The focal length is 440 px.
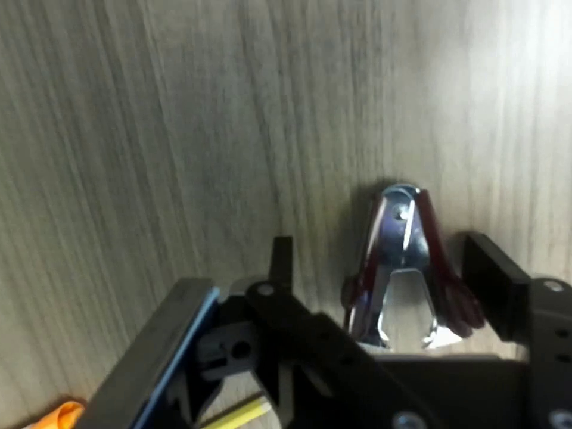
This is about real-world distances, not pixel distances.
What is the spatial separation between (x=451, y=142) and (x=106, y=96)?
12.5cm

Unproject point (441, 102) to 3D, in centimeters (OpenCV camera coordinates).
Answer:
(5.3, -3.9, 14.7)

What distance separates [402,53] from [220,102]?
6.5cm

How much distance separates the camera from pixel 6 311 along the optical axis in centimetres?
20.6

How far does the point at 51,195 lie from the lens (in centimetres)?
18.1

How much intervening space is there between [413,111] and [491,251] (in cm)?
5.5

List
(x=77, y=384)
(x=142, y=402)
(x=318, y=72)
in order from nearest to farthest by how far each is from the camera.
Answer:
1. (x=142, y=402)
2. (x=318, y=72)
3. (x=77, y=384)

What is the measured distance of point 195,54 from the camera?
15.4 centimetres

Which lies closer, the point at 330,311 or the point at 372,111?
the point at 372,111

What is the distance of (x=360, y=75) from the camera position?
0.148 meters

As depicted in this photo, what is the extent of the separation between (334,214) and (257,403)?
9.9cm

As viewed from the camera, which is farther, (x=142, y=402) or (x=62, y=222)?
(x=62, y=222)

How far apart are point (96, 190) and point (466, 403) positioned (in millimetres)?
152

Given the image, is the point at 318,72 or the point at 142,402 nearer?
the point at 142,402

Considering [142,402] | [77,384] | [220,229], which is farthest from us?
[77,384]

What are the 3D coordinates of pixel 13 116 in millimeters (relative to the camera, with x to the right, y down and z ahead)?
(-103, -37, 171)

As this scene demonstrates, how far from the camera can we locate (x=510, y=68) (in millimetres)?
141

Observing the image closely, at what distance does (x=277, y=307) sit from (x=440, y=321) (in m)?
0.086

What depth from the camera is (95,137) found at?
0.170 m

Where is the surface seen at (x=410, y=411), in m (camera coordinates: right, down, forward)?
(0.020, 0.032, 0.071)

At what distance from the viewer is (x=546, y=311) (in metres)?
0.102

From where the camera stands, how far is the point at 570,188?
5.97 inches

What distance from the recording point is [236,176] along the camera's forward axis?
167 millimetres
